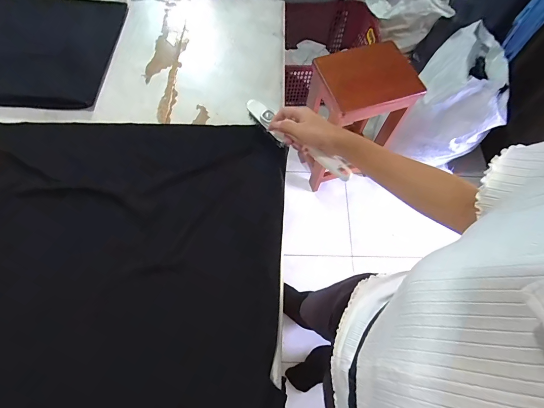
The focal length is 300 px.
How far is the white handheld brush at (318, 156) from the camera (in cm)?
49.1
